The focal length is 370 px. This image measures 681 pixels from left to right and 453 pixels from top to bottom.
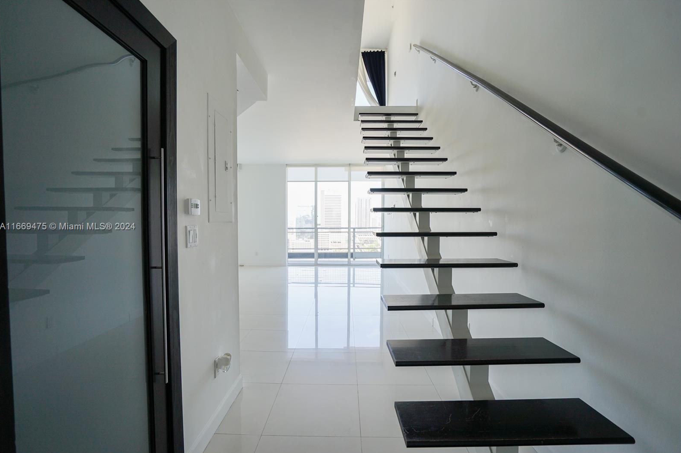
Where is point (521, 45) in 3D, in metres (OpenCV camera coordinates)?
(1.10, -1.10, 2.23)

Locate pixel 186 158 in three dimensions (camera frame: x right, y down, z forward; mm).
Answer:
(-763, -338, 1822)

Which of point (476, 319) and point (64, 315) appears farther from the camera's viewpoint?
point (476, 319)

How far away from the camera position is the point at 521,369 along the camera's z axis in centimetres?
214

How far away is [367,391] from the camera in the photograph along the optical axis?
2603mm

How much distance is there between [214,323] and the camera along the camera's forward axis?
2.19 m

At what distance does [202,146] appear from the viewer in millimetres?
2029

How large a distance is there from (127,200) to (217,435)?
4.85 feet

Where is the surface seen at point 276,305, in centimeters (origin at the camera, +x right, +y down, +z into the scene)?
(-90, 110, 512)

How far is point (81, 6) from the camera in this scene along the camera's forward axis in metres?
1.12

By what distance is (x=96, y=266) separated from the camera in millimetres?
1220

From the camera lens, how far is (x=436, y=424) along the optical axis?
132 centimetres

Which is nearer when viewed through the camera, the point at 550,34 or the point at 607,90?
the point at 607,90

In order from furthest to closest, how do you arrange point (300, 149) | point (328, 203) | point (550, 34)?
1. point (328, 203)
2. point (300, 149)
3. point (550, 34)

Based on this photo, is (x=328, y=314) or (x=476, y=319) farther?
(x=328, y=314)

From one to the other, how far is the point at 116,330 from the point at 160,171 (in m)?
0.67

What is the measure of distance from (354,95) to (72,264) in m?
3.75

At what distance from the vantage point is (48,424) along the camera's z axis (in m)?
1.03

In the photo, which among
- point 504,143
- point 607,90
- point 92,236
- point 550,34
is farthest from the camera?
point 504,143

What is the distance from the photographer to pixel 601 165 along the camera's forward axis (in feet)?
4.24

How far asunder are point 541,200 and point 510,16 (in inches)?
51.6

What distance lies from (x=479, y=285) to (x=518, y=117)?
121 cm

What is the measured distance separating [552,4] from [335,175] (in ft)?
24.5
